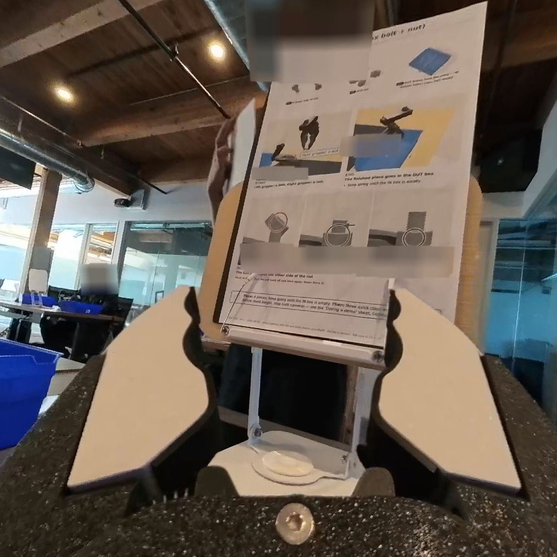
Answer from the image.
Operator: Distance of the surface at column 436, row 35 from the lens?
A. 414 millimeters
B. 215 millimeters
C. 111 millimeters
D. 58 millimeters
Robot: A.
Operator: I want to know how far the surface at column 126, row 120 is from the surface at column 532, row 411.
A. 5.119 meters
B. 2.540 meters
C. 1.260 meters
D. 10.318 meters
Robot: A.
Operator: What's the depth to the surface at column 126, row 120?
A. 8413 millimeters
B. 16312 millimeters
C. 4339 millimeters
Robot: C.
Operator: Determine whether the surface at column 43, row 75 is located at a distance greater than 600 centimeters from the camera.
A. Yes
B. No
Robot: B.
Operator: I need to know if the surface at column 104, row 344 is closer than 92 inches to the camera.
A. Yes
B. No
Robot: B.
